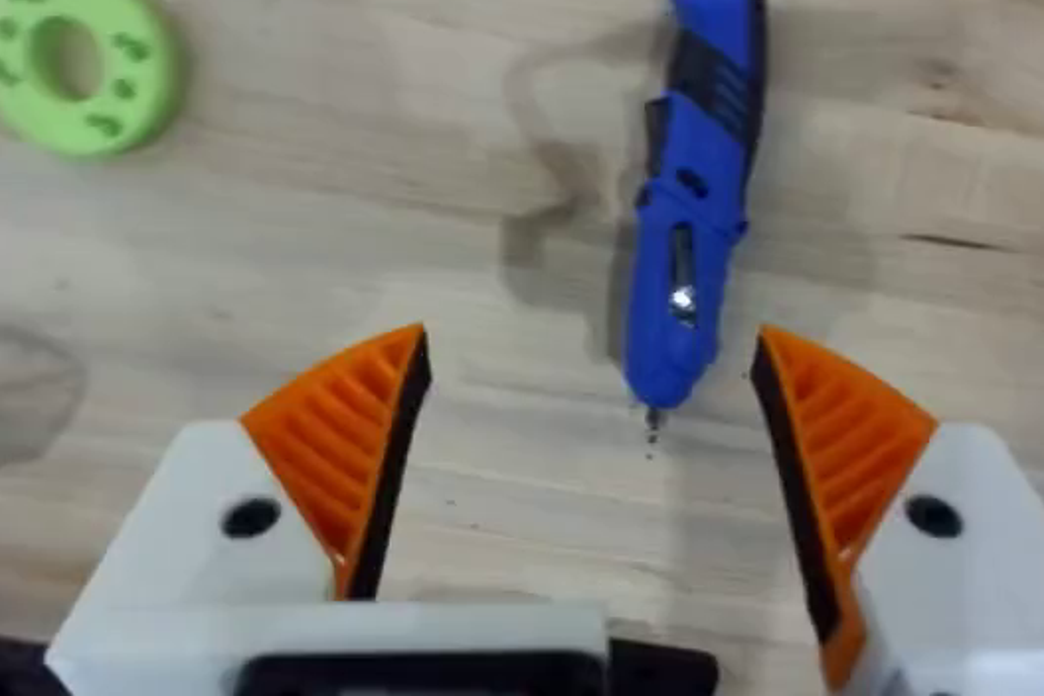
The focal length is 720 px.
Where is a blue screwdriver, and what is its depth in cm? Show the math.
Location: (704, 121)
Opposite edges: (638, 202), (744, 212)
Apparent span = sqrt((744 - 638)^2 + (212 - 202)^2) = 106 px
True span ≈ 5.4 cm
Depth = focal length * true span / apparent span = 720 * 5.4 / 106 = 36.7 cm
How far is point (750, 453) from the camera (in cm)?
43.7
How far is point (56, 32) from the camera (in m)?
0.371
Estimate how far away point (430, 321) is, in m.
0.421
